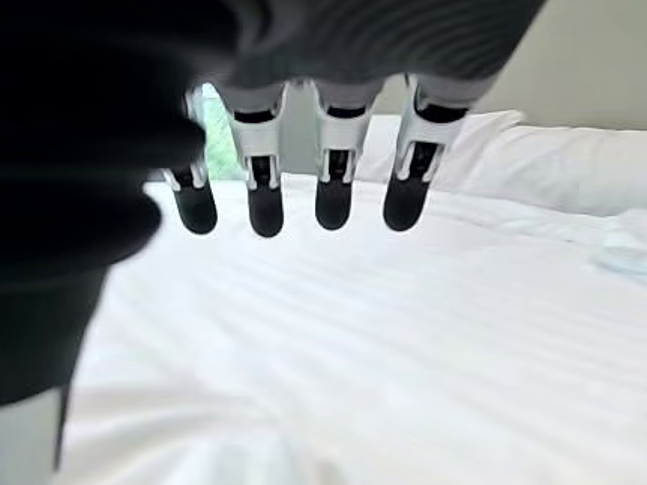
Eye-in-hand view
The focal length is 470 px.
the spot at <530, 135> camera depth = 43.8 in
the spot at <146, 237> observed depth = 3.0 in
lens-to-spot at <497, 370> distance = 16.8 in
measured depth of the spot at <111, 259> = 2.8 in
